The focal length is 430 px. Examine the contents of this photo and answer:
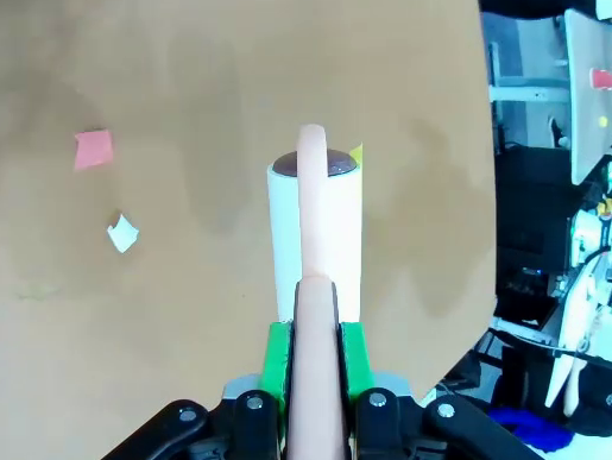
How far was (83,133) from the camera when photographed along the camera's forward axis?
241mm

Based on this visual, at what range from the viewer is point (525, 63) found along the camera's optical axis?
2.806m

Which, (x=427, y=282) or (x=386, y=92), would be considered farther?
(x=427, y=282)

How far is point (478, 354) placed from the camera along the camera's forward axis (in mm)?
2233

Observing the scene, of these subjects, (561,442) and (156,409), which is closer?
(156,409)

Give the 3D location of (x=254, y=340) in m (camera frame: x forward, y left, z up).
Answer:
(0.359, 0.044, -0.094)

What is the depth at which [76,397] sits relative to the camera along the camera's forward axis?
0.258 m

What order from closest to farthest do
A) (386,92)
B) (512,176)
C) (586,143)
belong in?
(386,92) → (586,143) → (512,176)

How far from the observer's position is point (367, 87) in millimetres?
403

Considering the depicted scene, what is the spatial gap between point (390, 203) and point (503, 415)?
6.773 feet

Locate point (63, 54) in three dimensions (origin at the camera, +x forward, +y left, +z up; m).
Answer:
(0.222, 0.150, 0.109)

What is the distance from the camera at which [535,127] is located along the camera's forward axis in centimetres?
289.2

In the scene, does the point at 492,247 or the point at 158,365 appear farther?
the point at 492,247

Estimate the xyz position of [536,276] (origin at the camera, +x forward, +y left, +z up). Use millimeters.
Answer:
(2270, -1348, -270)

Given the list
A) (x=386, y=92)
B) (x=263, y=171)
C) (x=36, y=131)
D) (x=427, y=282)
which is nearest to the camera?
(x=36, y=131)

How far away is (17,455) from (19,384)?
0.197 feet

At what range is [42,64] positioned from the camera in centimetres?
21.4

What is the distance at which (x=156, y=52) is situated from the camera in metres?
0.263

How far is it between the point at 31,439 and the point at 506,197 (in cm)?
168.6

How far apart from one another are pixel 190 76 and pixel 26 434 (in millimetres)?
280

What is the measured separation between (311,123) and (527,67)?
10.425 feet

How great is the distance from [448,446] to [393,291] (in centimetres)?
39.3

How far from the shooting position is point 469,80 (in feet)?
1.771
